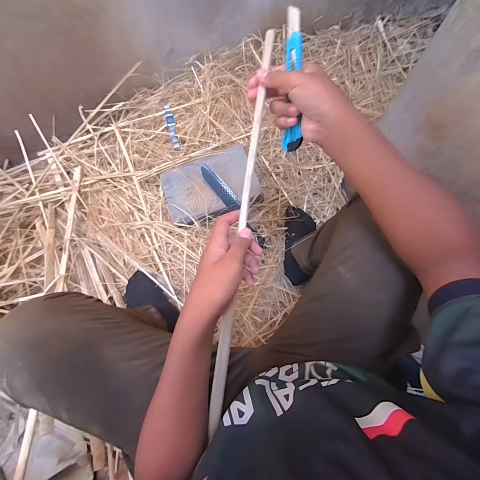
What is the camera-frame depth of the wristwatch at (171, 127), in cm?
85.3
